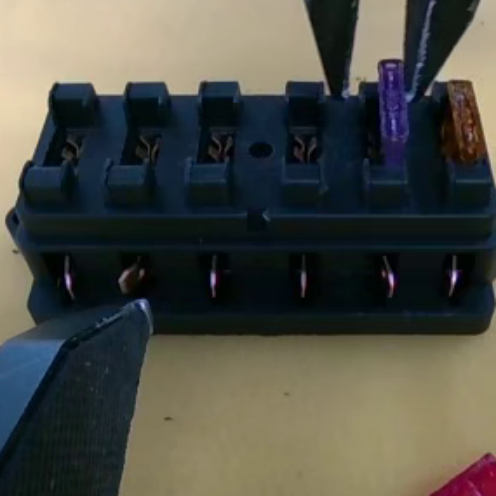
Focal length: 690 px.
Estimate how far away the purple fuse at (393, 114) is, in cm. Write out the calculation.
Physical span ≈ 2.0 cm
Endpoints: (391, 59), (395, 164)
Span in the image = √((395 - 391)² + (164 - 59)²) = 105 px
Depth = focal length · physical span / span in the image = 690 · 2.0 / 105 = 13.1 cm
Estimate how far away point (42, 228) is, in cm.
13.5
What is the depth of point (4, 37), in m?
0.21
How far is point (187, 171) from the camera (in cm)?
13.1
